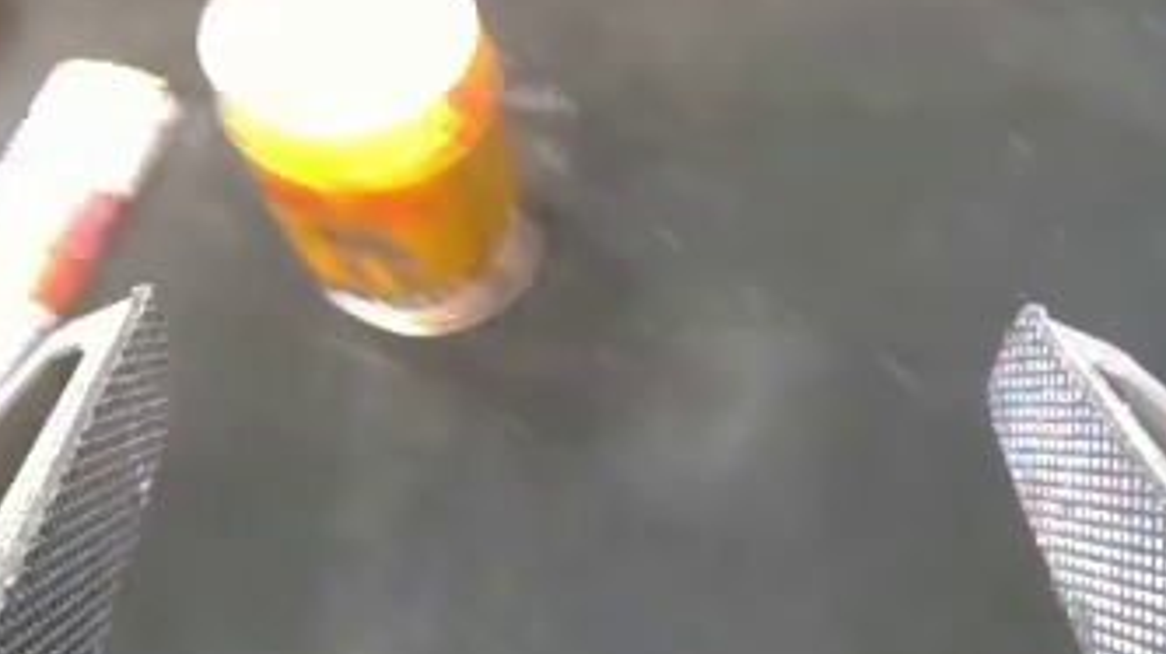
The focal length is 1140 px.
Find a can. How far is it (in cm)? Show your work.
Pixel: (351, 68)
Endpoints: (260, 183), (497, 79)
Span in the image = sqrt((497 - 260)**2 + (183 - 79)**2) = 259 px
Actual span ~ 6.4 cm
Distance from the camera = focal length * actual span / span in the image = 1140 * 6.4 / 259 = 28.2 cm
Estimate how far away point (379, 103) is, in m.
0.258
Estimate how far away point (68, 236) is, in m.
0.359
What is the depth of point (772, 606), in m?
0.280
